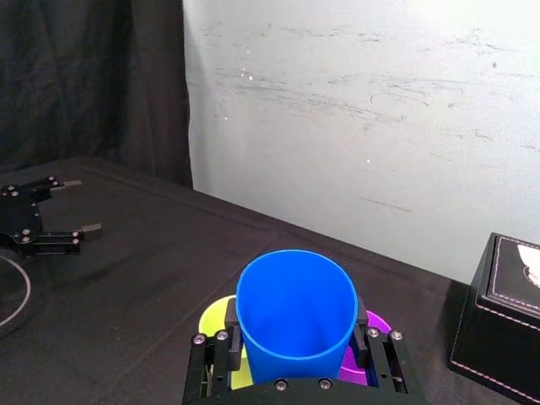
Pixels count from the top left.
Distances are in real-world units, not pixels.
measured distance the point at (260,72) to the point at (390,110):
12.5 in
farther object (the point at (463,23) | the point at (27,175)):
The point at (27,175)
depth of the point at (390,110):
25.4 in
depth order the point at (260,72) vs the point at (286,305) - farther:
The point at (260,72)
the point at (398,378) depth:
5.4 in
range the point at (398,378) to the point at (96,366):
11.5 in
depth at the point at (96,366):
12.3 in
